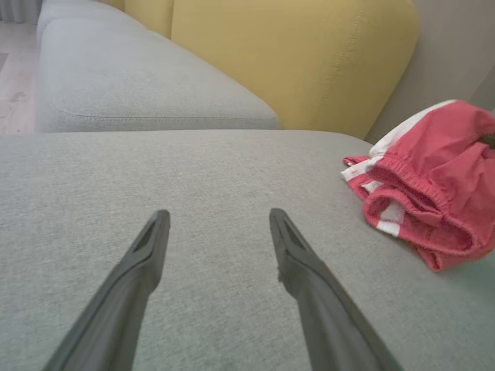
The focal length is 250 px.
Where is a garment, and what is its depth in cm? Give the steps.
Pixel: (440, 181)
Endpoints: (407, 119), (489, 251)
Size in the image = √((489 − 407)² + (251 − 119)²) = 155 px
Actual size ≈ 15.1 cm
Distance from the camera = focal length × actual size ÷ size in the image = 250 × 15.1 ÷ 155 = 24.4 cm
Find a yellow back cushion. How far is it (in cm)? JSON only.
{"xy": [291, 57], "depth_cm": 68.8}
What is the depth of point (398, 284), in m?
0.209
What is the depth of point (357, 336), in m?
0.055
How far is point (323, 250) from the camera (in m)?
0.215
